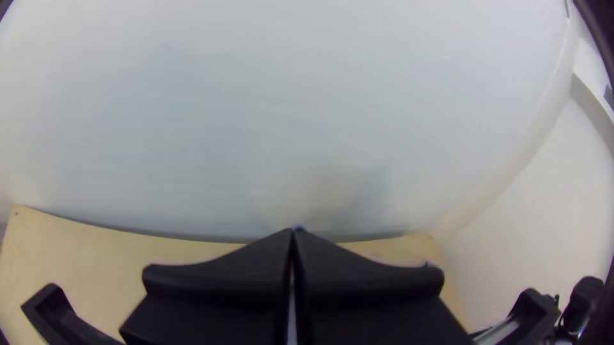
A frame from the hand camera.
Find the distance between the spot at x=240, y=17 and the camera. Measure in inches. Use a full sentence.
The estimated depth of the spot at x=240, y=17 from the camera is 6.5 in.
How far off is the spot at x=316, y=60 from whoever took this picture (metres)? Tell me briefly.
The depth of the spot at x=316, y=60 is 0.219 m.
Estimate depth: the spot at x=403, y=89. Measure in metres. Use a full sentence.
Seen from the camera, the spot at x=403, y=89 lies at a depth of 0.271 m.
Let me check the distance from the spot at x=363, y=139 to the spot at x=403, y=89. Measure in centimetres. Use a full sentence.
The segment joining the spot at x=363, y=139 and the spot at x=403, y=89 has a length of 10.2 cm.
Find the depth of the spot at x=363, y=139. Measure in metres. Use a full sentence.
Relative to the camera, the spot at x=363, y=139 sits at a depth of 0.327 m.
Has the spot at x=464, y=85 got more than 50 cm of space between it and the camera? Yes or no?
No
